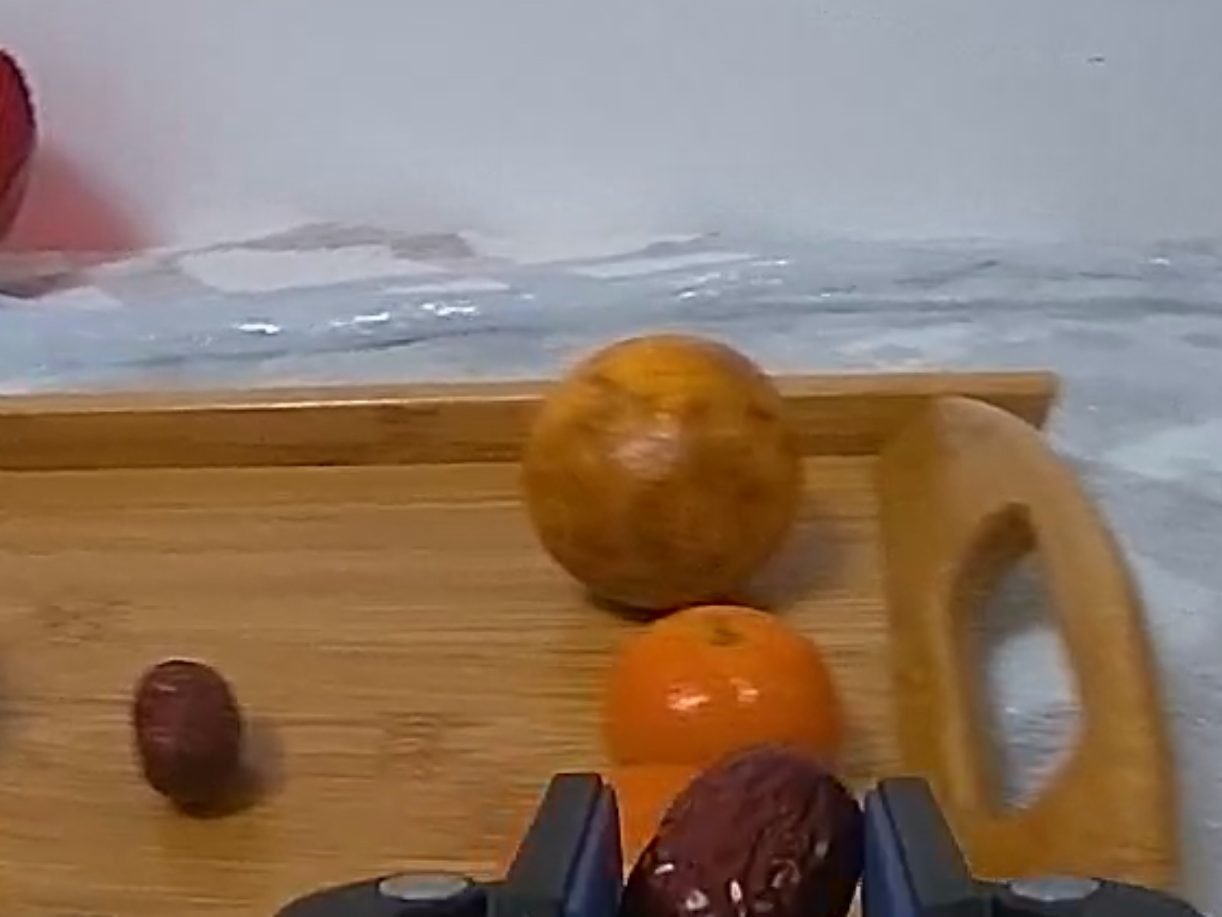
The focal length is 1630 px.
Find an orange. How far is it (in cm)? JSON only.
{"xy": [719, 689], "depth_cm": 24.1}
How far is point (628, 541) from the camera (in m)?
0.294
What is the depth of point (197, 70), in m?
0.734
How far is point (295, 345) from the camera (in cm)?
51.1
